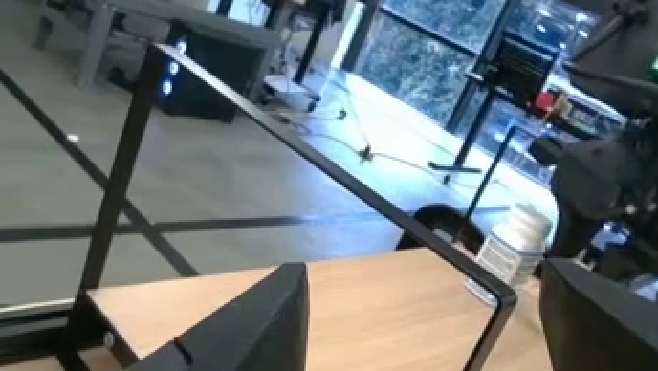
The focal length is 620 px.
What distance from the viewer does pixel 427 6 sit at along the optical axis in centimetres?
453.5

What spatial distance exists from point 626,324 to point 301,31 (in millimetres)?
4106

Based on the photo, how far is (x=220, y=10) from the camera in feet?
11.701

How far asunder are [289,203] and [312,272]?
2362 millimetres

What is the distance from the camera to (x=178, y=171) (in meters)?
2.708

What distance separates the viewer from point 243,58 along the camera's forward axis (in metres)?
3.495

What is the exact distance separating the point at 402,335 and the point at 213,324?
0.356 metres

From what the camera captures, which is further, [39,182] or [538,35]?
[538,35]

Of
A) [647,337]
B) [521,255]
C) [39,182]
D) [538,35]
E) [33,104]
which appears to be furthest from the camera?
[538,35]

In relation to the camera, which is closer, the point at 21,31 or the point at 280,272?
the point at 280,272

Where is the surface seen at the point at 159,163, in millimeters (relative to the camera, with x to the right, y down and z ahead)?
(-725, -95, 2724)

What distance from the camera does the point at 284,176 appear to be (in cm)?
302.0

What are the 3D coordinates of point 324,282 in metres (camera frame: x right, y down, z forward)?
(-0.003, 0.070, 0.453)

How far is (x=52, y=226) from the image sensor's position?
6.613ft

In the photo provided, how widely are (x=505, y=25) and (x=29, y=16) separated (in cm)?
308.3

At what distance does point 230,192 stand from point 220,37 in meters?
1.055

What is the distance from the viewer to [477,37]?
4.337 m

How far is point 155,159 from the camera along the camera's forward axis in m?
2.751

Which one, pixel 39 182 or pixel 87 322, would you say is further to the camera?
pixel 39 182

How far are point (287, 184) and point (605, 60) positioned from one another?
2.646m

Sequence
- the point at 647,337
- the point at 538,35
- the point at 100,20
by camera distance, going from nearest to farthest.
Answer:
the point at 647,337, the point at 100,20, the point at 538,35

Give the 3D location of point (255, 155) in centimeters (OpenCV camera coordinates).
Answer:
(-36.1, -14.7, 311.8)

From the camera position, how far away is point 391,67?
4.694 metres
